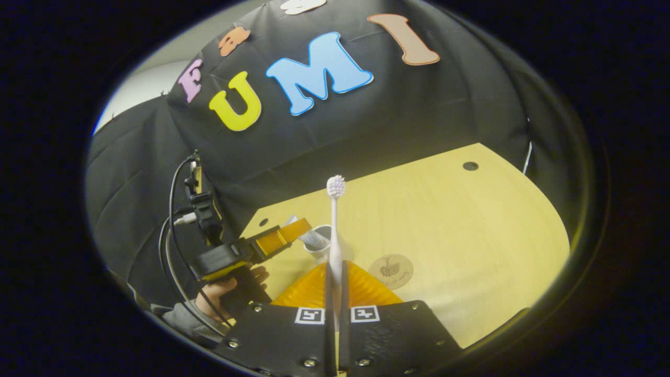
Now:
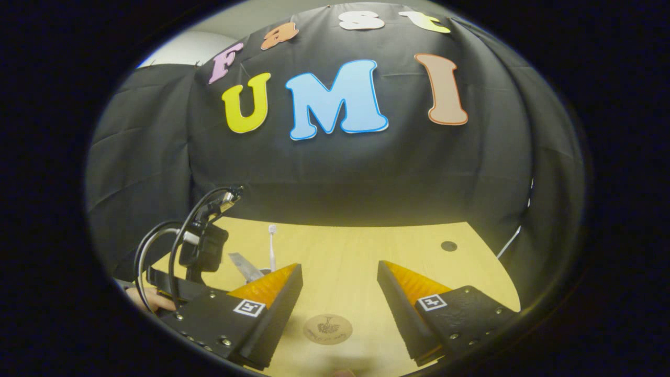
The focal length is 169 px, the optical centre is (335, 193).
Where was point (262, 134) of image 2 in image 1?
[264, 122]
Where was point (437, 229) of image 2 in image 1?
[454, 154]
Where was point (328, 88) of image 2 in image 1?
[307, 64]
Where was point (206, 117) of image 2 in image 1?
[203, 130]
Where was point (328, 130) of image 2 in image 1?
[323, 96]
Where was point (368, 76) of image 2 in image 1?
[336, 44]
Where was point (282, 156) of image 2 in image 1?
[291, 132]
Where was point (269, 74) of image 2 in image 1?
[245, 72]
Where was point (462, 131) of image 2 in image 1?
[439, 67]
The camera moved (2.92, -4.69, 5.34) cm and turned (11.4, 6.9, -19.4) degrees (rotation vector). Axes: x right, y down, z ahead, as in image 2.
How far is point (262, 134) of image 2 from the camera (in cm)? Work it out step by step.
In image 1: (264, 122)
Lens distortion: too large to triangulate
Estimated depth ~ 59.4 cm
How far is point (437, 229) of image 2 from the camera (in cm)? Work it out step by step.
In image 1: (454, 154)
Lens distortion: too large to triangulate
Estimated depth ~ 46.0 cm
